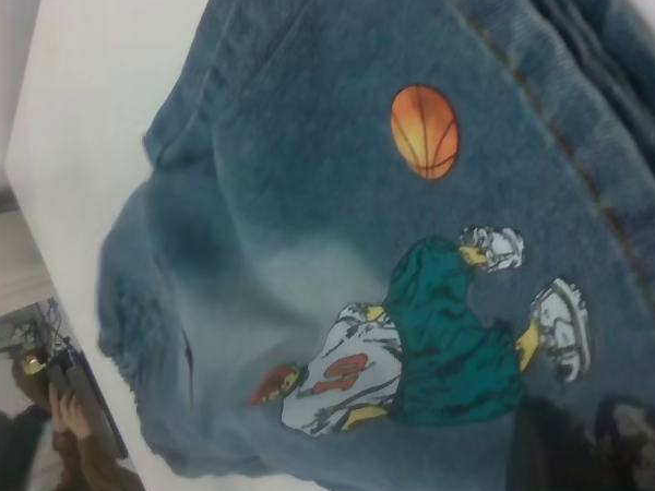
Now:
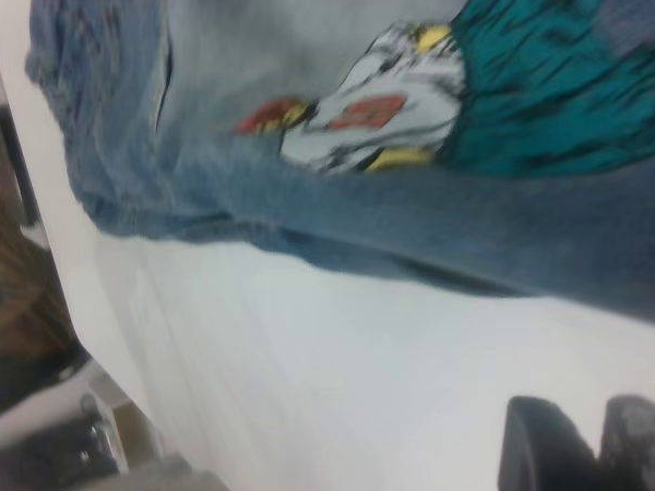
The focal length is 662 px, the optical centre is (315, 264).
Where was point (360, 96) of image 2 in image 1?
[336, 359]
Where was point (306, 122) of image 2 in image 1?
[299, 387]
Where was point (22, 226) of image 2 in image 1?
[117, 458]
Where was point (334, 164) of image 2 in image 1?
[319, 427]
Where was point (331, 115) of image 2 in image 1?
[316, 378]
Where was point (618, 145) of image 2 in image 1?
[500, 396]
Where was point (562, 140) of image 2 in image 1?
[467, 392]
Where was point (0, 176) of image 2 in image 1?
[92, 415]
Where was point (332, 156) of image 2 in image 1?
[316, 421]
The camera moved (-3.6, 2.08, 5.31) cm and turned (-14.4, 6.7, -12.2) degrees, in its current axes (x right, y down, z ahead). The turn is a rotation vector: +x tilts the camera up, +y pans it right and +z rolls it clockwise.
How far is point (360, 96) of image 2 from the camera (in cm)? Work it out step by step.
In image 1: (336, 359)
Lens distortion: small
Without the rotation = (336, 359) rotated by (14.4, -6.7, 12.2) degrees = (256, 187)
Shift in x = 256 - 360 = -104 px
Pixels from centre = 256 - 315 = -59 px
Depth = (focal length * move right - pixels from centre * move ahead) / shift = (662 * (-3.6) - (-59) * 5.31) / (-104) = (-2383.2 - (-313.29)) / (-104) = -2069.91 / (-104) = 19.9 cm
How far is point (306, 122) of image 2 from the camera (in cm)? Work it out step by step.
In image 1: (299, 387)
Lens distortion: small
Without the rotation = (299, 387) rotated by (14.4, -6.7, 12.2) degrees = (214, 206)
Shift in x = 214 - 306 = -92 px
Pixels from centre = 214 - 315 = -101 px
Depth = (focal length * move right - pixels from centre * move ahead) / shift = (662 * (-3.6) - (-101) * 5.31) / (-92) = (-2383.2 - (-536.31)) / (-92) = -1846.89 / (-92) = 20.1 cm
